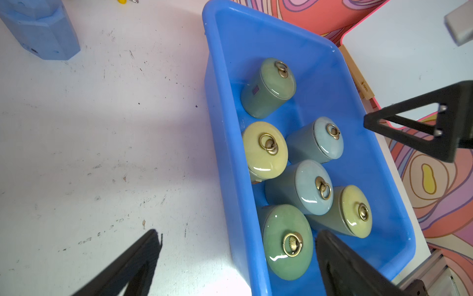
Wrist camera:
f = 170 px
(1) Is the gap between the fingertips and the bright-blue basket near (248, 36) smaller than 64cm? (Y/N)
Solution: Y
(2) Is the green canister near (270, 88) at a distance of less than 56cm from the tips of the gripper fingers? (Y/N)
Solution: Y
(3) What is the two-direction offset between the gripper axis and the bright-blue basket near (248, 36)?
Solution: right: 1.9cm; up: 11.5cm
